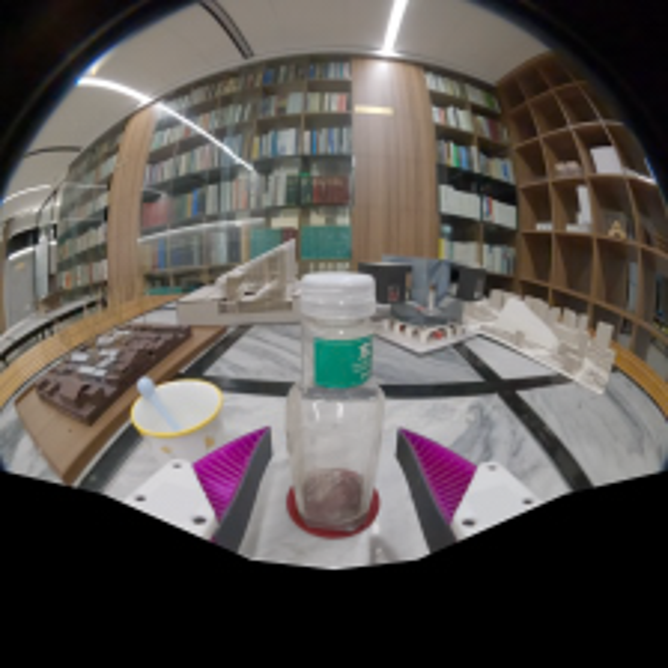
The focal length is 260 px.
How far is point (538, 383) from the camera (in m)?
0.41
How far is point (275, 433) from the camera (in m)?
0.31
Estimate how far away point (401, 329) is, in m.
0.68
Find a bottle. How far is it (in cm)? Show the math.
Position in the image: (335, 413)
Edge pixels: (287, 401), (383, 401)
Size in pixels = 383 - 287 = 96 px
Real size ≈ 5.7 cm
Depth = focal length · real size / size in pixels = 260 · 5.7 / 96 = 15.4 cm
